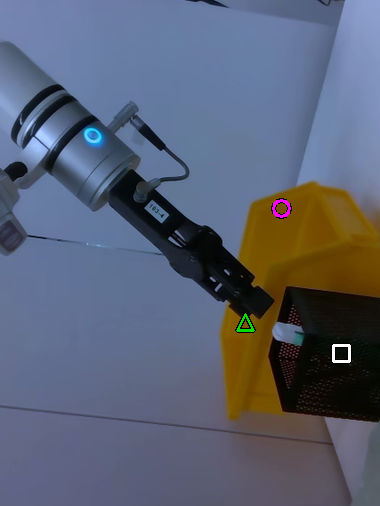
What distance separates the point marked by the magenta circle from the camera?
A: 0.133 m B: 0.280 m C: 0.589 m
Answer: C
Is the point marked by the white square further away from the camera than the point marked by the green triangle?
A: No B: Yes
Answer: A
